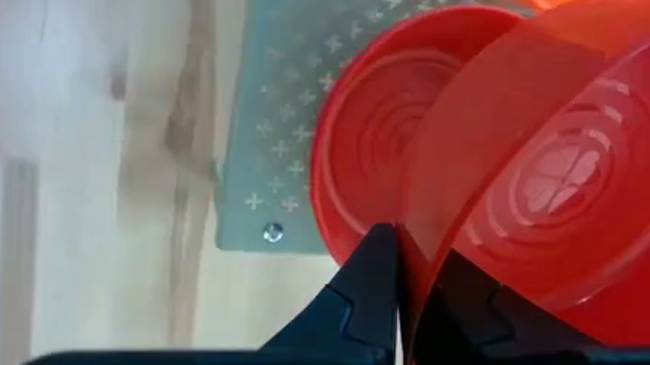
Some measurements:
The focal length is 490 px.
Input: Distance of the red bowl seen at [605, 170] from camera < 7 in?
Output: yes
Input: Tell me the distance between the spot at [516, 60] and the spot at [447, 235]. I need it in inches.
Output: 1.5 in
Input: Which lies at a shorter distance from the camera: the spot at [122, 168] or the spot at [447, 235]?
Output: the spot at [447, 235]
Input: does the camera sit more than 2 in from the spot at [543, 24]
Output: yes
